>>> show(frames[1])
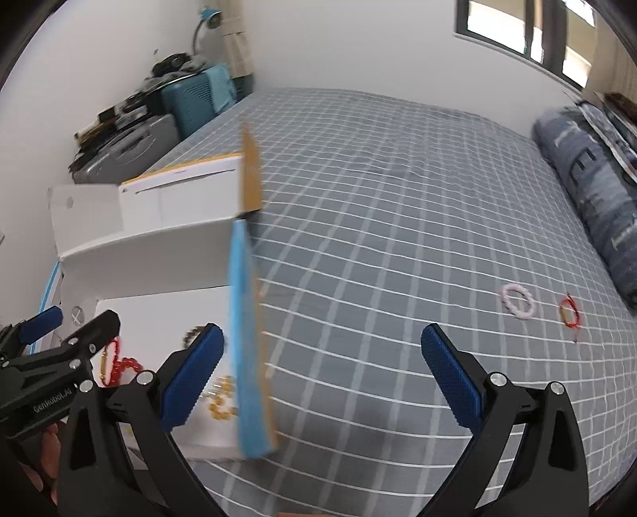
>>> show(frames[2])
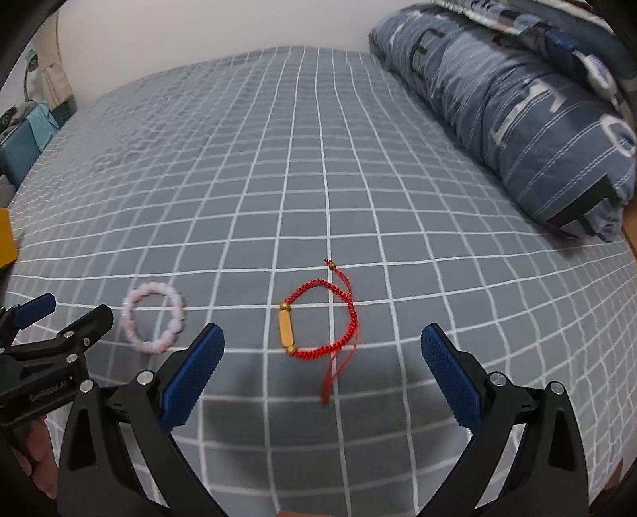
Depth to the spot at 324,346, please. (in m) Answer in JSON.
{"value_m": 0.171}
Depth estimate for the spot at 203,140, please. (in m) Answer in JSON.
{"value_m": 0.369}
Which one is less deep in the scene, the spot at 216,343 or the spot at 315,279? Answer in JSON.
{"value": "spot at 216,343"}
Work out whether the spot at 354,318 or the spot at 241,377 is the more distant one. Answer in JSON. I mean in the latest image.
{"value": "spot at 354,318"}
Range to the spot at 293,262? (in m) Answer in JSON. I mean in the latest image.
{"value_m": 0.221}
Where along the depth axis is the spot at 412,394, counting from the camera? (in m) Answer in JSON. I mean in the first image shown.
{"value_m": 0.241}
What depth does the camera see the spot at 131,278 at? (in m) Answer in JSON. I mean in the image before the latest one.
{"value_m": 0.284}
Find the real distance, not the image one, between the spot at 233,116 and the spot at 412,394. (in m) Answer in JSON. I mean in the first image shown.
{"value_m": 1.086}
